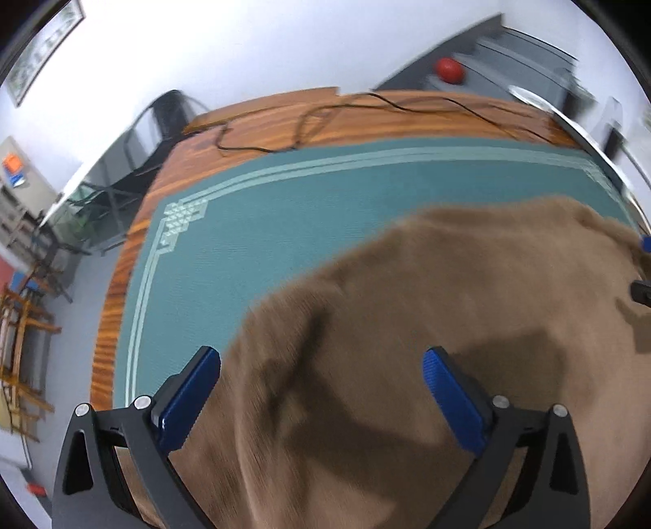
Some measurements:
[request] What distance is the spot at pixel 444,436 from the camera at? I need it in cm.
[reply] 10.7
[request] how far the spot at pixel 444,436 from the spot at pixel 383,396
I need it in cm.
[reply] 4.5
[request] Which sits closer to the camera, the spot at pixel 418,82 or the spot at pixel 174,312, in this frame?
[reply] spot at pixel 174,312
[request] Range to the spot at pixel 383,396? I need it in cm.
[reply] 12.6
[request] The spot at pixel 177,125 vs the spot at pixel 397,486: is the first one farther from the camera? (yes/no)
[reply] Yes
